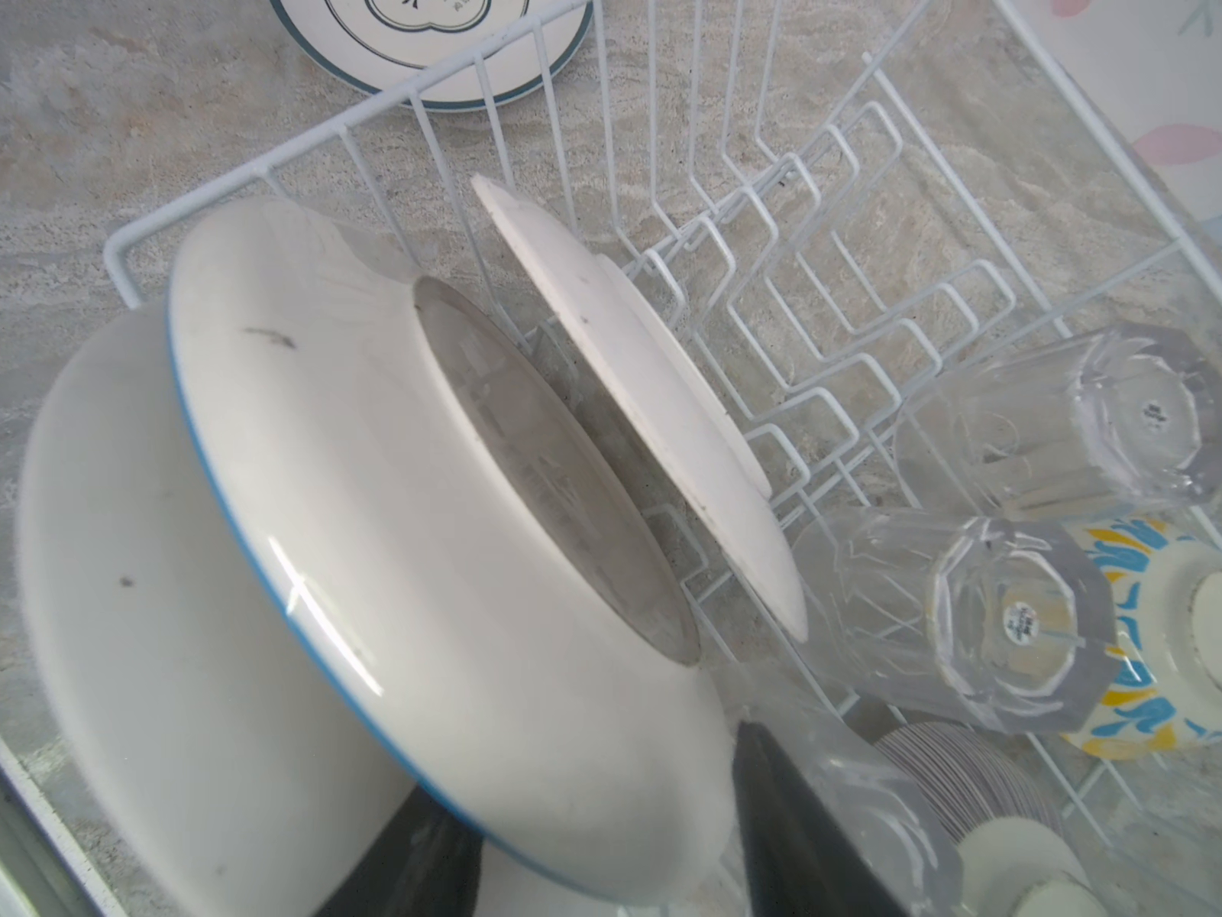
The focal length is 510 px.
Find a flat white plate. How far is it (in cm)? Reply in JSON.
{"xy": [632, 373], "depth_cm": 10.8}
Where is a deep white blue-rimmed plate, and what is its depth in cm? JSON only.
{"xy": [360, 509], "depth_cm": 7.3}
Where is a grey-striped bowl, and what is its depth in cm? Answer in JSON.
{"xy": [964, 770], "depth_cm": 21.6}
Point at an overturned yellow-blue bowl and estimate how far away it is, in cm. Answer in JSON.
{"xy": [1187, 635], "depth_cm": 21.4}
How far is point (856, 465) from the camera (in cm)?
29.0
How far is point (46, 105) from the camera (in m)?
0.26
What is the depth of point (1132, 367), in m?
0.19
